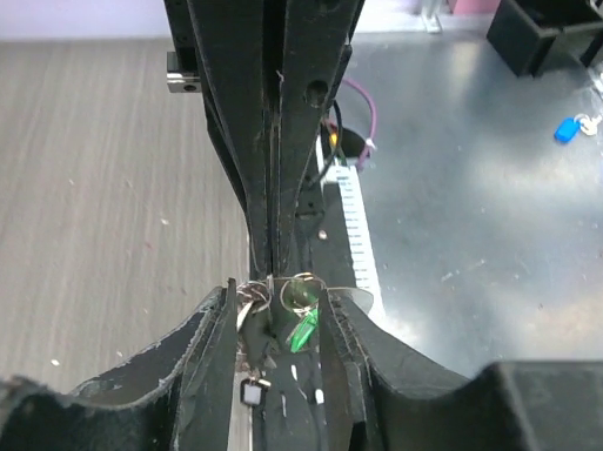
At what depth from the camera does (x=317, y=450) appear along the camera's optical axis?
0.400 meters

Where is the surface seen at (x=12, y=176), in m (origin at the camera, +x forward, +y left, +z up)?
(0.559, 0.357, 0.060)

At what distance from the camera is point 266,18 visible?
148 millimetres

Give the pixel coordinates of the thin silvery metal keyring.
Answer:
(299,291)

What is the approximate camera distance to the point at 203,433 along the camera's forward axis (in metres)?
0.087

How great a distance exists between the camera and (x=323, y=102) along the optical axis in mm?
166

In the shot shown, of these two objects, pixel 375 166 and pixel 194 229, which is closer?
pixel 194 229

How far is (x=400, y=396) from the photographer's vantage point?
0.055 meters

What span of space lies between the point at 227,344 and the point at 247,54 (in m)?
0.090

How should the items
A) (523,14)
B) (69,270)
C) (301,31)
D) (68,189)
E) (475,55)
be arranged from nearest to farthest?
(301,31)
(69,270)
(68,189)
(523,14)
(475,55)

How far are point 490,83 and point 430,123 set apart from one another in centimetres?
13.3

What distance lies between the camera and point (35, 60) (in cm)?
68.3

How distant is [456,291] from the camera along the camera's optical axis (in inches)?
19.43

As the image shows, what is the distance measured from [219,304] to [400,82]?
2.048 ft

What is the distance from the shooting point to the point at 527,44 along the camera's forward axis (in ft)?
2.147

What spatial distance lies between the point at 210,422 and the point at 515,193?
560 millimetres

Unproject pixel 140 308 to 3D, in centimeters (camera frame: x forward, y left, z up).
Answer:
(47.0, 16.7, -8.6)

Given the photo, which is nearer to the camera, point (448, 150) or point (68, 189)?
point (68, 189)
